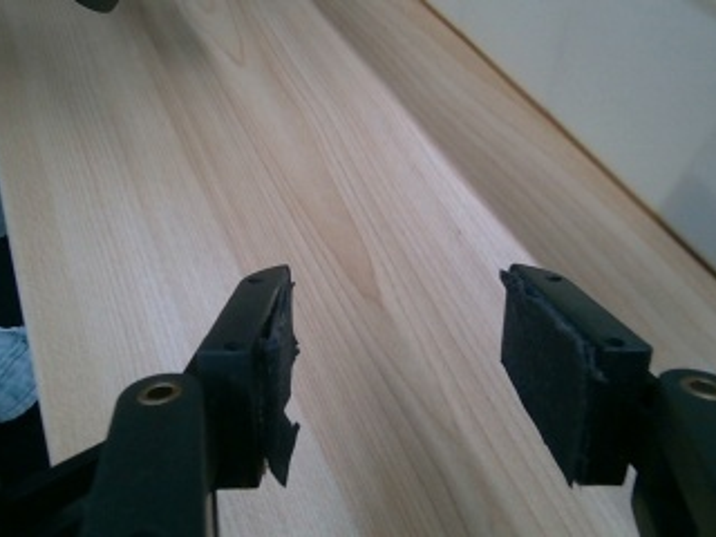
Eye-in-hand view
farther from viewpoint pixel 573,245 vs pixel 227,108 ... pixel 227,108
farther from viewpoint pixel 607,285 vs pixel 497,137 ... pixel 497,137
farther from viewpoint pixel 372,446 vs pixel 325,260 ... pixel 325,260
